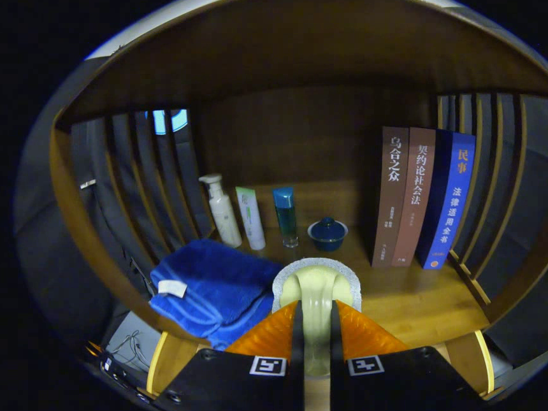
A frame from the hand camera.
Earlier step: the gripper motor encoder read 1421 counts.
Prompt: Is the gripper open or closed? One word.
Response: Closed

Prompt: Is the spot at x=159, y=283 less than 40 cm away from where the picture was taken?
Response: Yes.

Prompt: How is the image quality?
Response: Fisheye distortion, dim and slightly soft

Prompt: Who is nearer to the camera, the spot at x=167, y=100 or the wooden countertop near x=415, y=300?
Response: wooden countertop near x=415, y=300

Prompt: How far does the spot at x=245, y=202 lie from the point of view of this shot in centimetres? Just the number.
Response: 39.9

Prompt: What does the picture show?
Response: A gripper with orange fingers is at a pale green object on a wooden shelf that also holds bottles, a tube, a small dark blue lidded pot, a blue towel and three books with Chinese titles.

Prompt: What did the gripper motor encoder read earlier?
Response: The gripper motor encoder read 1421 counts.

